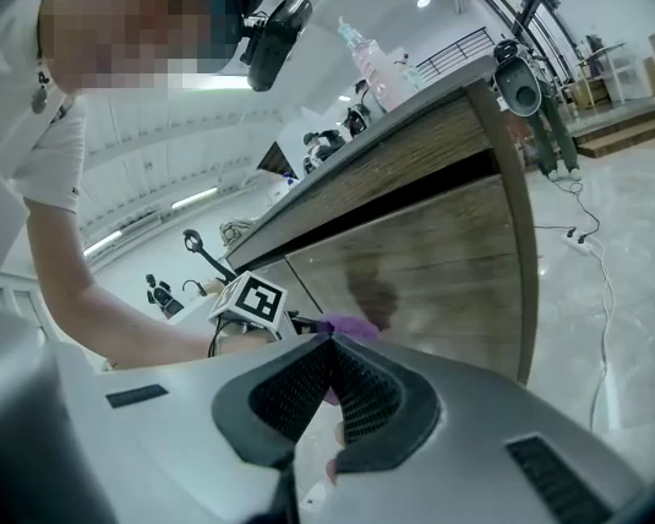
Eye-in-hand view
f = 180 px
The depth of point (229, 149) minus the depth of the door at (440, 260) comes out to 3088 mm.
The depth of the cloth at (349, 325) minus the depth of point (258, 294) comes out to 61 mm.
The depth of point (277, 93) minus the depth of point (191, 116) comes out to 527 mm.
The depth of point (258, 184) minus the depth of point (469, 299) comes out to 5160 mm.
distance from the door at (440, 260) to the cloth at (349, 325) is roughly 168 mm
Straight-line distance, point (469, 299) to point (277, 93): 3738 mm.
The vector from point (258, 184) to point (420, 145) has a length of 6141 mm.
